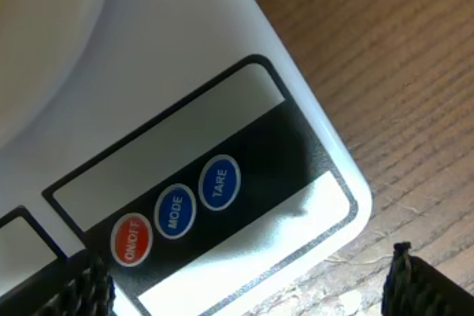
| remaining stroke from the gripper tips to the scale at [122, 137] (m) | 0.030 |
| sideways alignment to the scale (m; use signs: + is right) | -0.033 |
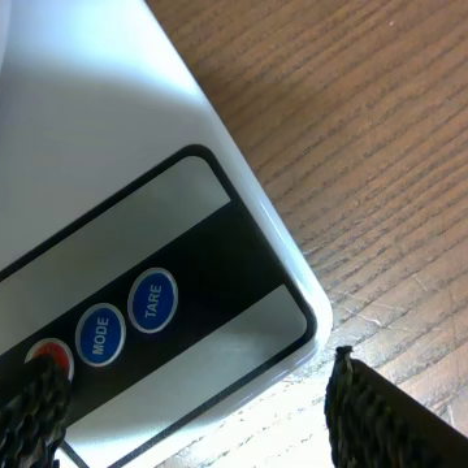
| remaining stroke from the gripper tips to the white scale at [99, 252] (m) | 0.009 |
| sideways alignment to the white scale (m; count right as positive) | -0.021 |
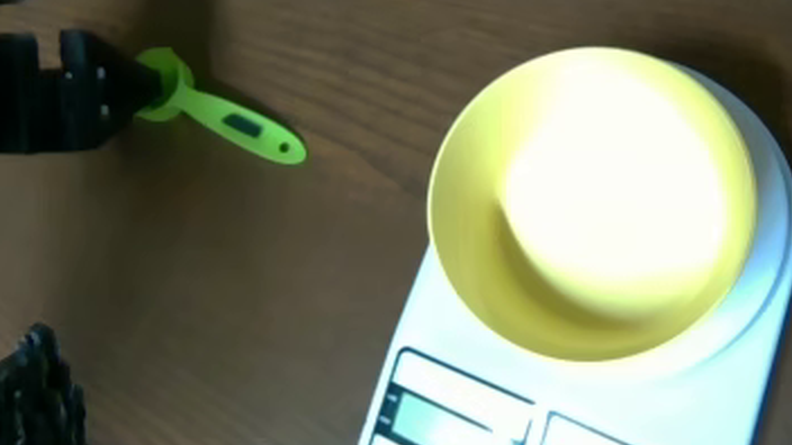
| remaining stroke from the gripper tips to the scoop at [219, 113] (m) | 0.330 |
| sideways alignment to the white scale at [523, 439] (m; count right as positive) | 0.044 |
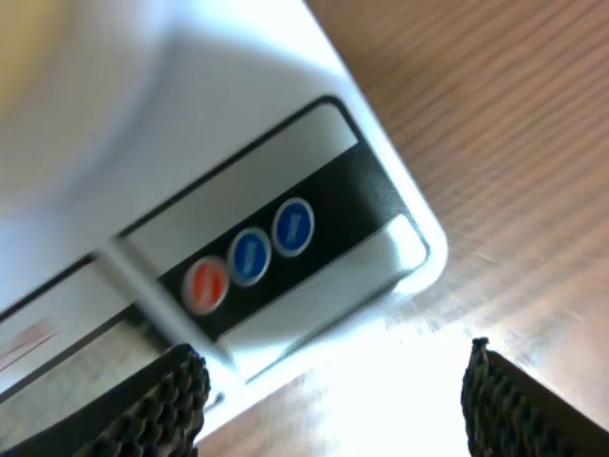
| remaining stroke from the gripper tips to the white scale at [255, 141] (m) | 0.034 |
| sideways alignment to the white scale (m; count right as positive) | -0.021 |
